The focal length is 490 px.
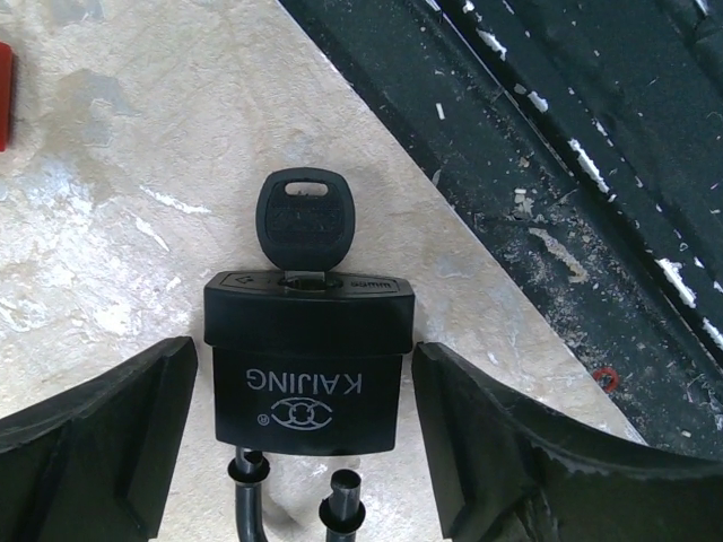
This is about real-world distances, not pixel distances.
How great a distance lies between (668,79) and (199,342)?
0.521 feet

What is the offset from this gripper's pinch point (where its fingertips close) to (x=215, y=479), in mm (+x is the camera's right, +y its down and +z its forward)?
(-33, 46, 16)

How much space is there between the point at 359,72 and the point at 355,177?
3.1 cm

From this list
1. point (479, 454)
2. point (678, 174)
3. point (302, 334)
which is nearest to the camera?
point (479, 454)

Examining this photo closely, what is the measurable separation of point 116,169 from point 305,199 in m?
0.063

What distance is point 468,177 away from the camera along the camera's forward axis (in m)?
0.150

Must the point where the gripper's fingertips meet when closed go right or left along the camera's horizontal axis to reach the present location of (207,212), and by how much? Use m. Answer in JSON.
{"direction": "left", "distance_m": 0.030}

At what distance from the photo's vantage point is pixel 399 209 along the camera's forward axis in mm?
150

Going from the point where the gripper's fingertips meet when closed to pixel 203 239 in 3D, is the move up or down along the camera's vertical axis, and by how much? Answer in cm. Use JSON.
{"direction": "up", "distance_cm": 3.5}

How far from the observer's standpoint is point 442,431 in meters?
0.122

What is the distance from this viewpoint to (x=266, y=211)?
0.425 ft

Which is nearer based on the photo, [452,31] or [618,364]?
[452,31]

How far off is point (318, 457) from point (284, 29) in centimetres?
13.5

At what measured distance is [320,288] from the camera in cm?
13.3

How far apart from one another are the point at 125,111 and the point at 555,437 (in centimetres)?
14.0

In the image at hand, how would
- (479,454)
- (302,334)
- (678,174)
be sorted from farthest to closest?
(678,174), (302,334), (479,454)

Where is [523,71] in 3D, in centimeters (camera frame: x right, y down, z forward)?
(4.6, -5.7, 14.1)

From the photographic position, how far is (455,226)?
0.496 feet

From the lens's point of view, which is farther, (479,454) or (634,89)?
(634,89)

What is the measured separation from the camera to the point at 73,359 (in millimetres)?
154

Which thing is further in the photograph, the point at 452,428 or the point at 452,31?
the point at 452,31

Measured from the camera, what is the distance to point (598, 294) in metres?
0.157

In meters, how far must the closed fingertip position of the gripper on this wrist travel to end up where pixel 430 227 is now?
0.054

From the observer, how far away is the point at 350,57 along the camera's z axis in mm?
143

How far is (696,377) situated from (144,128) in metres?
0.191

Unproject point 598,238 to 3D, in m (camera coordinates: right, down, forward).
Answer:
(0.072, -0.010, 0.154)

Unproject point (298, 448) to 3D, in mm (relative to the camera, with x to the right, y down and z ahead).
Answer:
(-18, 50, 134)
